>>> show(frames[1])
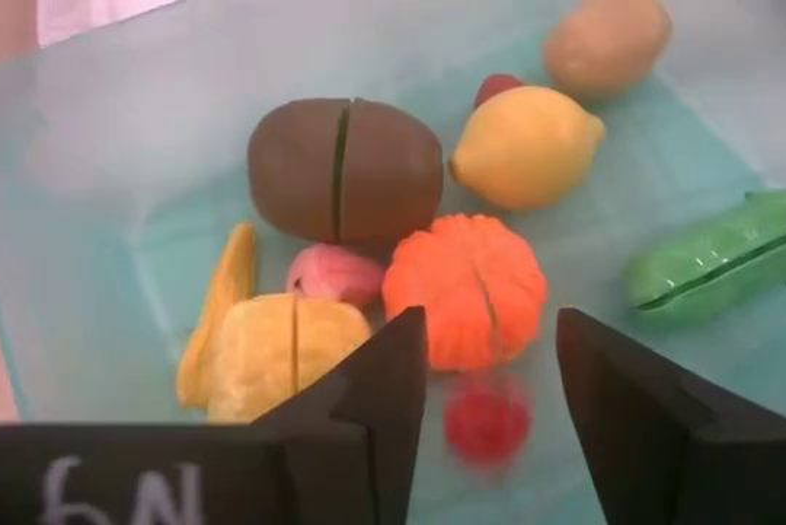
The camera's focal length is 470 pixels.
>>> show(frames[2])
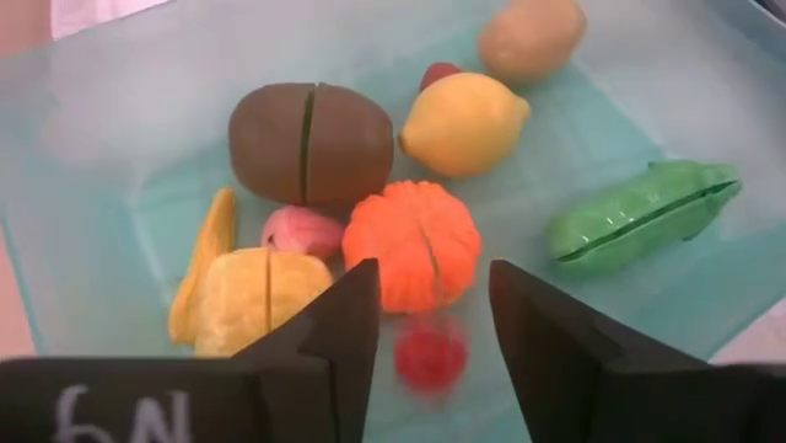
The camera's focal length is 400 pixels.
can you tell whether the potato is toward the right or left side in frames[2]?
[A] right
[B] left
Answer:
[A]
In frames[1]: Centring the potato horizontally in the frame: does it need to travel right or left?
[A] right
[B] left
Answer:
[B]
